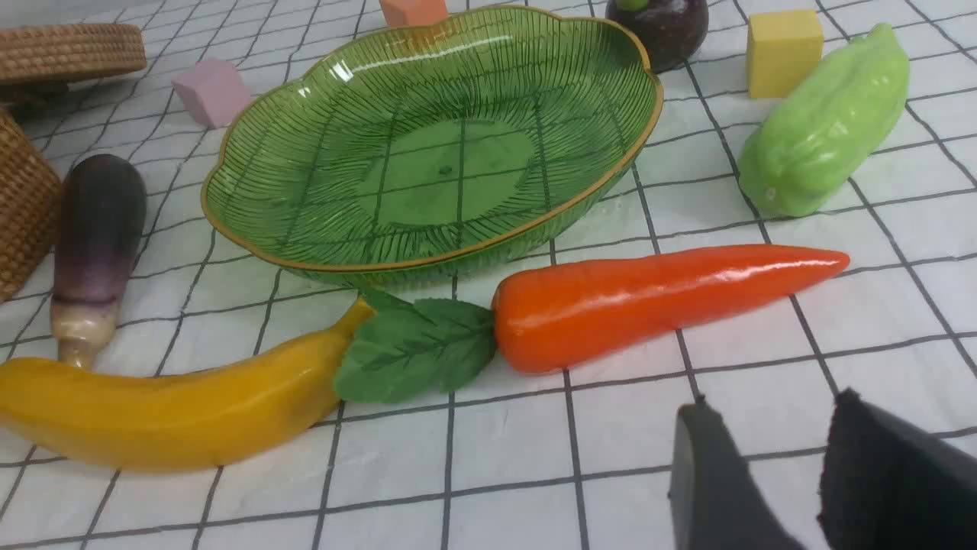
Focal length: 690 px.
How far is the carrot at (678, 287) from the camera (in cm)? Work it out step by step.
Actual size ≈ 14.2 cm
Edges: (494, 331), (836, 251)
Size in pixels = √((836 − 494)² + (331 − 251)²) = 351 px
Depth = focal length × actual size ÷ size in pixels = 690 × 14.2 ÷ 351 = 27.9 cm
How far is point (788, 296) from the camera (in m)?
0.286
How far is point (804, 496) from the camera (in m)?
0.227
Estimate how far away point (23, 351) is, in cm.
36.5
